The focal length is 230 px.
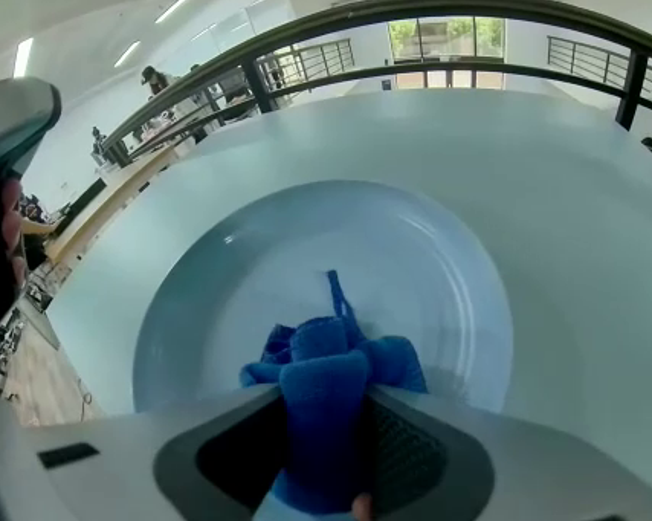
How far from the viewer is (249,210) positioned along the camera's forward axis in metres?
0.210

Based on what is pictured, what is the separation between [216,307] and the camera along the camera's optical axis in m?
0.183

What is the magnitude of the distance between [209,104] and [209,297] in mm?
2814

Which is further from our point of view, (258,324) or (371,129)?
(371,129)

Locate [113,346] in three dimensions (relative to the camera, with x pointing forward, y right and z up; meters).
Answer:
(0.194, -0.244, -0.097)

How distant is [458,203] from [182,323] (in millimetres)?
273

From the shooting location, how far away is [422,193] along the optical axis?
0.738ft

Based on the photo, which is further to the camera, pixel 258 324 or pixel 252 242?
pixel 252 242

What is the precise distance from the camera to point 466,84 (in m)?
5.388

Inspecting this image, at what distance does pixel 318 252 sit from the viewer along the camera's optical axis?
197 mm

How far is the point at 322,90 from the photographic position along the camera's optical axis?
437.6cm

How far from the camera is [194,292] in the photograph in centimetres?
18.4

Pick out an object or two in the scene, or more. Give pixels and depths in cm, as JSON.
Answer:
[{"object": "blue cloth", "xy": [332, 378], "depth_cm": 8.7}]

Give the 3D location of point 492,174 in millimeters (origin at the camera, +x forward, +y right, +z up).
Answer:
(219, 189, 98)

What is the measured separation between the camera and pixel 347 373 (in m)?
0.089

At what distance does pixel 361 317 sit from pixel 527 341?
111mm

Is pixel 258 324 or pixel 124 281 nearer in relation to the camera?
pixel 258 324

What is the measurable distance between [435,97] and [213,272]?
0.583 m
